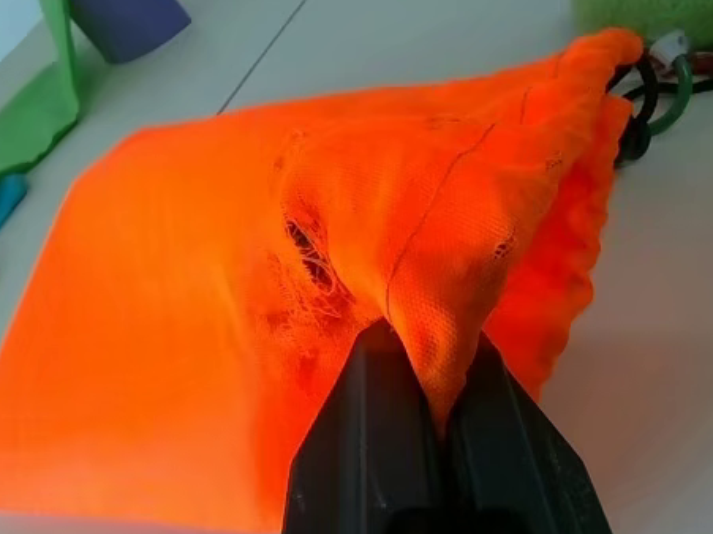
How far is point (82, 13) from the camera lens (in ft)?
1.287

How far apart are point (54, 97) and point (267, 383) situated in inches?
15.02

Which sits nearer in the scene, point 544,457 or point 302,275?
point 544,457

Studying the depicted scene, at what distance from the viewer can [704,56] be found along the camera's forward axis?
0.163m

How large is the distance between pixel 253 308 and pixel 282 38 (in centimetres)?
22.3

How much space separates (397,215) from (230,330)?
5.9 centimetres

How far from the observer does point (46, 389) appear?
0.188 m

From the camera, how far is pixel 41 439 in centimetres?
17.9

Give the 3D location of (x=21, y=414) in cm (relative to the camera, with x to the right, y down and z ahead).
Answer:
(-10.4, 4.6, 19.1)

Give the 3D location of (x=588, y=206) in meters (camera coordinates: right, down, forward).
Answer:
(0.043, -0.011, 0.115)

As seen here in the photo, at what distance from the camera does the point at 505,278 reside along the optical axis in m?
0.079

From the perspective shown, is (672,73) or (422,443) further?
(672,73)

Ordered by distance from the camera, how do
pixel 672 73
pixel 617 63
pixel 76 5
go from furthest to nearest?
1. pixel 76 5
2. pixel 672 73
3. pixel 617 63

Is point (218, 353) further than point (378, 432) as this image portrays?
Yes

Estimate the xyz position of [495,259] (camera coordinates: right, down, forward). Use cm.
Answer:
(1.7, -0.1, 7.7)

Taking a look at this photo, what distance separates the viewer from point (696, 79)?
16.2cm

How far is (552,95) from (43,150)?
0.342m

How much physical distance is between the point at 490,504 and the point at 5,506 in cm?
17.8

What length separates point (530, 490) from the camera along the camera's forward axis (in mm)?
61

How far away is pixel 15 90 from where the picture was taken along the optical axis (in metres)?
0.486

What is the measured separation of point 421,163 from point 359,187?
0.034 feet

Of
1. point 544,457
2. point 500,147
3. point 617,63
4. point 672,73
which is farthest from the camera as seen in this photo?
point 672,73

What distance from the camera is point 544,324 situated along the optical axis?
0.105 metres
